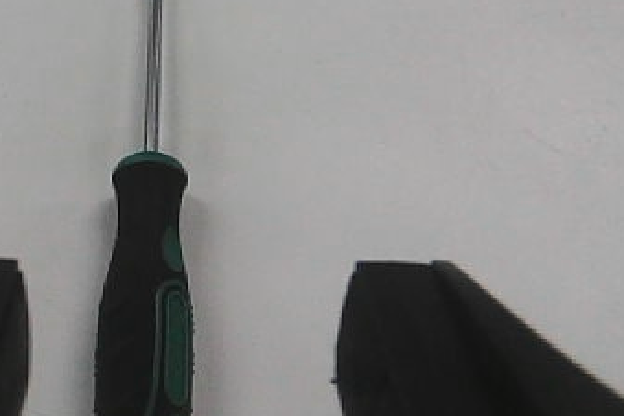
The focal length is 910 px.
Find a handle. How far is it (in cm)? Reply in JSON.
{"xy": [146, 315], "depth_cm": 28.2}
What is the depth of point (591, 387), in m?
0.084
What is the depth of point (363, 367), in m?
0.101
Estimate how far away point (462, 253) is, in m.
0.318
